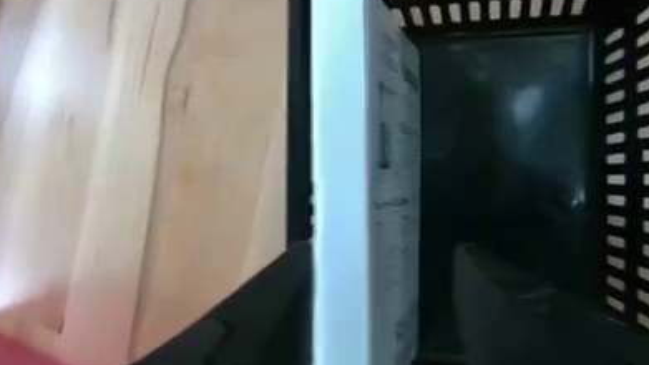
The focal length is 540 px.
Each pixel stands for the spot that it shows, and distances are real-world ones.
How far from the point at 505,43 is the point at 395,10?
43 millimetres

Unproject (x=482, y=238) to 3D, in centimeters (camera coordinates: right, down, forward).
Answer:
(5.9, 2.1, 20.1)

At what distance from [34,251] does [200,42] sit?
0.441ft

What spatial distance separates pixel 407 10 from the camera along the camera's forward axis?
186 mm

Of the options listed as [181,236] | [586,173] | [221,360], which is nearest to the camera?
[221,360]

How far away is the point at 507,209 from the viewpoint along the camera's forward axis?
199 millimetres

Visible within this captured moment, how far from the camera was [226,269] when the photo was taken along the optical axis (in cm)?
23.7

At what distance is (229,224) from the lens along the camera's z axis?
0.237 meters

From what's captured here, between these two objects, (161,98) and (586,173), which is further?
(161,98)

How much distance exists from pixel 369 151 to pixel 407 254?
0.062 meters

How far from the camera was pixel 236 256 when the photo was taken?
235 millimetres

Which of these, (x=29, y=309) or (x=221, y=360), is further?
(x=29, y=309)

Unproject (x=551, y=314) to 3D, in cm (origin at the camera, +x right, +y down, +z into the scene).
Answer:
(3.1, 1.8, 7.3)

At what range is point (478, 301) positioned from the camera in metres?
0.090

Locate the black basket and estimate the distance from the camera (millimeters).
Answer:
(639, 118), 162 millimeters

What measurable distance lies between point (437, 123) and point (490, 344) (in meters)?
0.130

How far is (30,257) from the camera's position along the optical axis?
270mm

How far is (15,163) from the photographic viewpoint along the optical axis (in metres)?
0.273
